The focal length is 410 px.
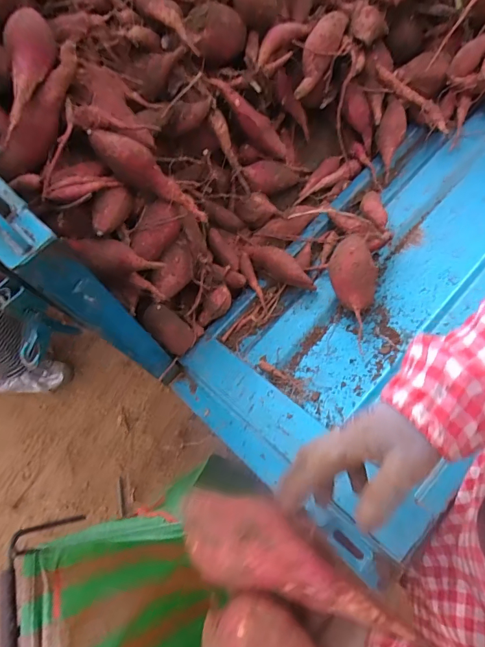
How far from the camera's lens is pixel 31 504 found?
121.2 centimetres

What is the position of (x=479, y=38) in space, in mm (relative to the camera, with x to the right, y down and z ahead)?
(398, -479, 687)

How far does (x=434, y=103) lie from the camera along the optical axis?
75.1 centimetres

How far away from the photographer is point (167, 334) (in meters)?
0.619

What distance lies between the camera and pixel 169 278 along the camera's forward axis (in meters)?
0.612

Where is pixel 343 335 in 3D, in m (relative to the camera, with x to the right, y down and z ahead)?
(0.154, 0.018, 0.620)

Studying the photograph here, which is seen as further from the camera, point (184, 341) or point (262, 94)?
point (262, 94)

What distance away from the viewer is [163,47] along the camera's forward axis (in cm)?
64.3

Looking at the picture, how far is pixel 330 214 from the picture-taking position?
2.328ft

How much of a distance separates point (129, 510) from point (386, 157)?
111.1cm

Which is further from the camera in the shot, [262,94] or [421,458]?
[262,94]

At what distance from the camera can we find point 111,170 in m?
0.556

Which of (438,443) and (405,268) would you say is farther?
(405,268)

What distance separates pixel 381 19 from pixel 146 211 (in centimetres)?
56.6

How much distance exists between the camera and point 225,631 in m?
0.344

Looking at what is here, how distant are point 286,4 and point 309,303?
1.830 ft

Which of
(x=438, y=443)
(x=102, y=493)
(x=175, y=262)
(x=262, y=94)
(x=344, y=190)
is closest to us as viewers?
(x=438, y=443)

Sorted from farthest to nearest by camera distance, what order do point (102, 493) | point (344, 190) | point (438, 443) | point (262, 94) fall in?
point (102, 493) > point (344, 190) > point (262, 94) > point (438, 443)

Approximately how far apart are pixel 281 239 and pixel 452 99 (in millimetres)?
403

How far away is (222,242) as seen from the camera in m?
0.723

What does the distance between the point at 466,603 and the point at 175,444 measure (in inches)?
37.20

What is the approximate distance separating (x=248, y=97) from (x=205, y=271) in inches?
13.35

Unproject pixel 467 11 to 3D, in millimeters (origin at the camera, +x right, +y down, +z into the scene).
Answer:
(379, -525, 688)
